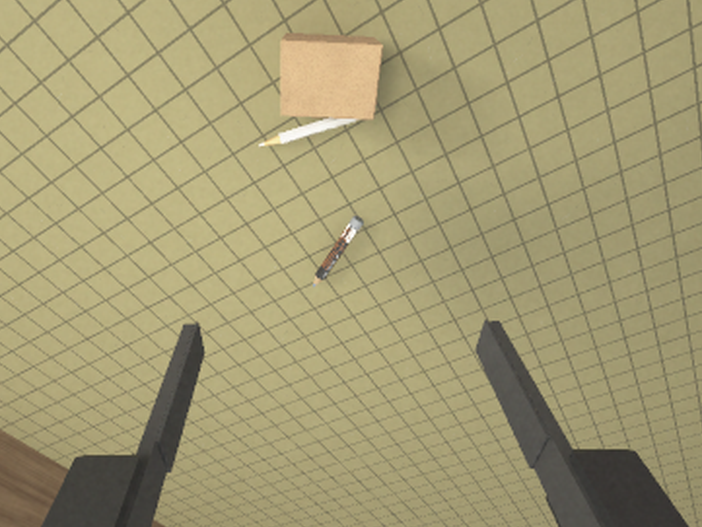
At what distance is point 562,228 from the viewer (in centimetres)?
37.2

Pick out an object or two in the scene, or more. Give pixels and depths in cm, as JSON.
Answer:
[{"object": "box", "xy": [329, 76], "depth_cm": 23.1}, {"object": "pencil", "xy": [308, 131], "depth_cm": 28.9}]

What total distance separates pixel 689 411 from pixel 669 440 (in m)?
0.063

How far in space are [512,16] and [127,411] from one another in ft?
1.881

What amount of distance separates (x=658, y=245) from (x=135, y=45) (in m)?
0.473

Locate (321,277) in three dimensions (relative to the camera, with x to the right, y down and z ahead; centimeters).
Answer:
(-3.1, 1.1, 37.1)

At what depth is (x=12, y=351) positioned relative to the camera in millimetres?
414

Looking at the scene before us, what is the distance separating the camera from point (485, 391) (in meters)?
0.506

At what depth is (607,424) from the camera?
56.1 centimetres

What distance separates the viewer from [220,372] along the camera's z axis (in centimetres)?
45.6

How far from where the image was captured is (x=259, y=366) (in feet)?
1.492

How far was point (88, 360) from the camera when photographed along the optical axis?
431mm

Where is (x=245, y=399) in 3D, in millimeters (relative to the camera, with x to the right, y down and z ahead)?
(-133, 164, 489)

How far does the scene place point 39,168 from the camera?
29.4 centimetres
